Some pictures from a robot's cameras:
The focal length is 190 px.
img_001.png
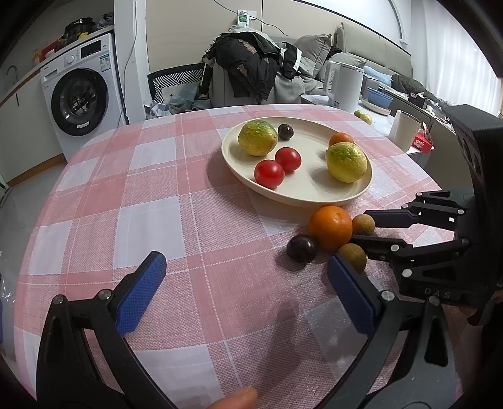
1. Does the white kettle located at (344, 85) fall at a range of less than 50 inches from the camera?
yes
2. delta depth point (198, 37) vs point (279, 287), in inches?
45.0 inches
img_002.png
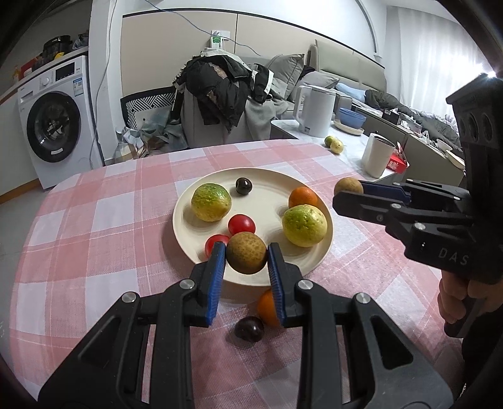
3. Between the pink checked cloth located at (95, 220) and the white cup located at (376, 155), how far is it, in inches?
30.1 inches
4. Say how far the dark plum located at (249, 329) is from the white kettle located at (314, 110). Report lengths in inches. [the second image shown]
32.4 inches
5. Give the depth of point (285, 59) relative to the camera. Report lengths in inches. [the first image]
40.5 inches
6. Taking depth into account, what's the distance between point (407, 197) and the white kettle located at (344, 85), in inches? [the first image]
27.0 inches
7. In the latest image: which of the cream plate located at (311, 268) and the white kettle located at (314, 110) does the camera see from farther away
the white kettle
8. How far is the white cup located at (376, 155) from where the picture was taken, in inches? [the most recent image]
21.1 inches
